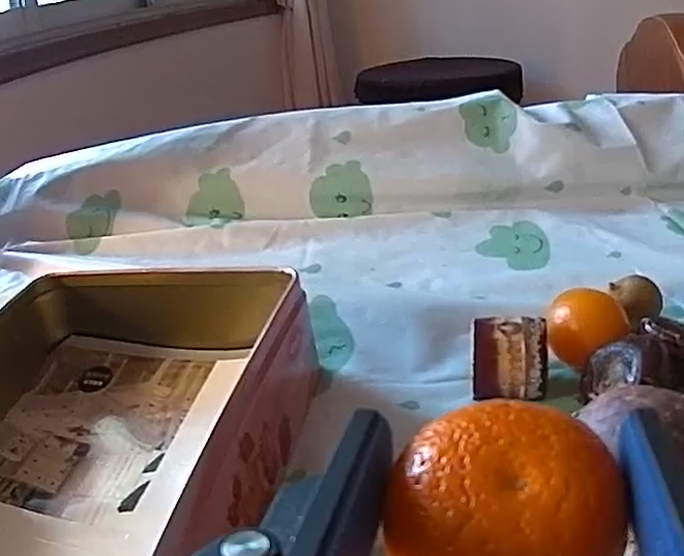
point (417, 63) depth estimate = 2.268 m
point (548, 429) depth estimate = 0.105 m
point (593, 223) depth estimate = 0.380 m
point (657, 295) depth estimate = 0.267 m
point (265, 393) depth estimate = 0.214 m
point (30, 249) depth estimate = 0.438 m
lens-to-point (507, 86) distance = 2.012 m
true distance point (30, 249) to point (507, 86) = 1.865 m
